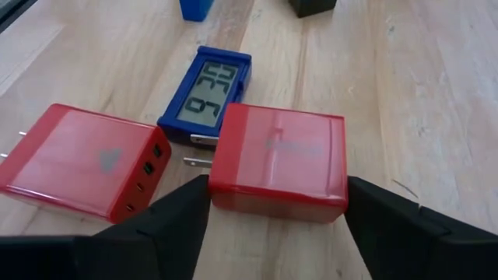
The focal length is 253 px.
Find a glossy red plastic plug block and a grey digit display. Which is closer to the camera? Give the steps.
Glossy red plastic plug block: at (281, 158), depth ≈ 10.0 cm
Grey digit display: at (208, 92), depth ≈ 14.2 cm
Compare the depths: 10.0 < 14.2
Answer: glossy red plastic plug block
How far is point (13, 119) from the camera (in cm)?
14.9
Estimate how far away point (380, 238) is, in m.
0.08
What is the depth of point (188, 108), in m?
0.14
